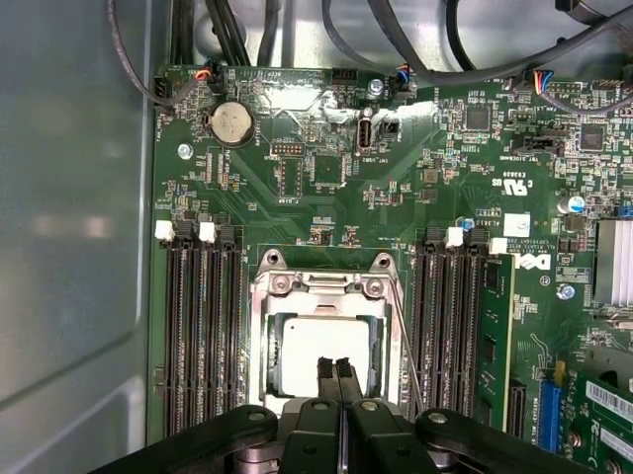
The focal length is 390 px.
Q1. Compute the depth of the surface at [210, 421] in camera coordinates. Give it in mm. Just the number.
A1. 103

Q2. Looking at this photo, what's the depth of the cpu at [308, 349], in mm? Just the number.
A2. 193

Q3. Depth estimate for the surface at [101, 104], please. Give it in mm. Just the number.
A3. 156

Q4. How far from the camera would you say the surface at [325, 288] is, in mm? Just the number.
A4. 195

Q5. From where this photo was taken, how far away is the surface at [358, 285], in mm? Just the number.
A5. 197

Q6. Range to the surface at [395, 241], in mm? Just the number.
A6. 200

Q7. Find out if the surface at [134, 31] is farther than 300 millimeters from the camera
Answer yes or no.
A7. No.

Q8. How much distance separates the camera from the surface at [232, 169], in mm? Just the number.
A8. 200

